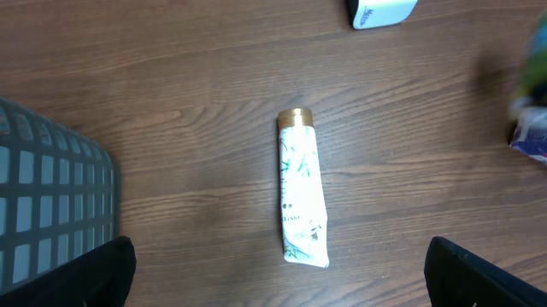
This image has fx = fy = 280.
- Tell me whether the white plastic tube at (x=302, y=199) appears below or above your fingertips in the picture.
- above
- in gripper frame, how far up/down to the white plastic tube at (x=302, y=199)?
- down: 0.136m
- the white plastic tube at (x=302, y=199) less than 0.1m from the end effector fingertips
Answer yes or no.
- no
